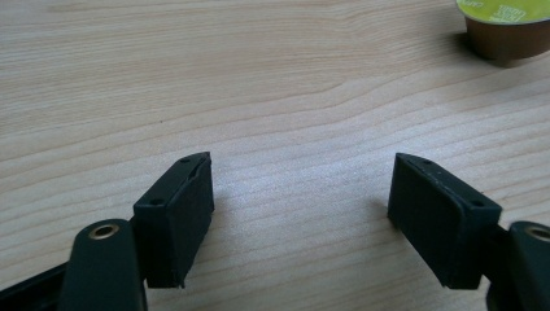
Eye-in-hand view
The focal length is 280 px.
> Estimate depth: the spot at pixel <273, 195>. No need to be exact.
Approximately 0.11 m
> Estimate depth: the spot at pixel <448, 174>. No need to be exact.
Approximately 0.07 m
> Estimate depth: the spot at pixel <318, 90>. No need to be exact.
Approximately 0.14 m
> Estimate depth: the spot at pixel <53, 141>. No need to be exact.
Approximately 0.12 m
